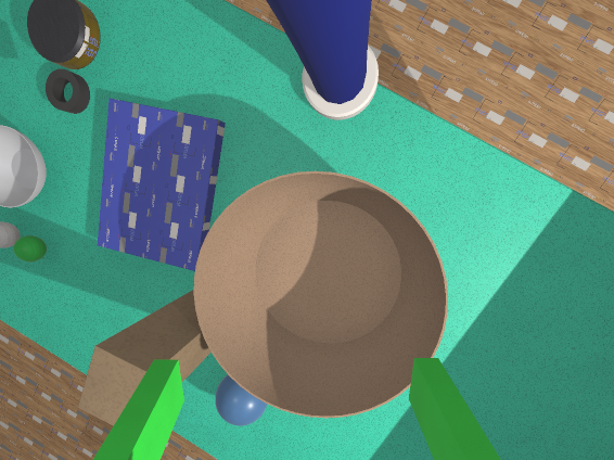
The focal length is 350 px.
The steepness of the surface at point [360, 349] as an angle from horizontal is 69°.
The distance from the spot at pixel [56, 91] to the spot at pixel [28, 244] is 8.8 inches.
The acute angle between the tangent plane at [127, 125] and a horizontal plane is 0°.
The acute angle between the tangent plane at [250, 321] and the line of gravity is 18°.
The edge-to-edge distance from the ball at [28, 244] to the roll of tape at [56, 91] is 7.6 inches.
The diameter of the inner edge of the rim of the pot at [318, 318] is 10.0 inches.
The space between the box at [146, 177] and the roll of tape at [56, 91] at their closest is 1.9 inches.
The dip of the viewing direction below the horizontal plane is 79°.
